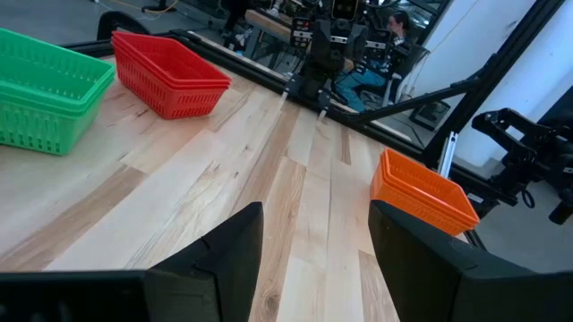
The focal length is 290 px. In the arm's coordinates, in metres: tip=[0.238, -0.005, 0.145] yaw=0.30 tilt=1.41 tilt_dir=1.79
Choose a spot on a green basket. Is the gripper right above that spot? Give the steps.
Green basket: at (56, 80)
Spot straight below the gripper: below the picture
Error right in the picture ≈ -0.249 m
Error up in the picture ≈ 0.252 m
Picture right, in the arm's axes = (cos(yaw), sin(yaw)) = (cos(0.30), sin(0.30)) = (0.955, 0.296)
Picture up, in the arm's axes = (-sin(yaw), cos(yaw)) = (-0.296, 0.955)
Move = error right × picture right + error up × picture up = -0.249 × (0.955, 0.296) + 0.252 × (-0.296, 0.955) = (-0.312, 0.167) m
Target = tip + move = (0.238, -0.005) + (-0.312, 0.167) = (-0.074, 0.162) m
Distance to move = √((-0.312)² + 0.167²) = 0.354 m
Lined up (within 0.02 m)? 0.354 ≥ 0.02, so no
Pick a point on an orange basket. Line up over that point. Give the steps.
Orange basket: at (408, 186)
Spot straight below the gripper: below the picture
Error right in the picture ≈ 0.226 m
Error up in the picture ≈ 0.271 m
Picture right, in the arm's axes = (cos(yaw), sin(yaw)) = (cos(0.30), sin(0.30)) = (0.955, 0.296)
Picture up, in the arm's axes = (-sin(yaw), cos(yaw)) = (-0.296, 0.955)
Move = error right × picture right + error up × picture up = 0.226 × (0.955, 0.296) + 0.271 × (-0.296, 0.955) = (0.136, 0.326) m
Target = tip + move = (0.238, -0.005) + (0.136, 0.326) = (0.374, 0.321) m
Distance to move = √(0.136² + 0.326²) = 0.353 m
Lined up already (within 0.02 m)? 0.353 ≥ 0.02, so no
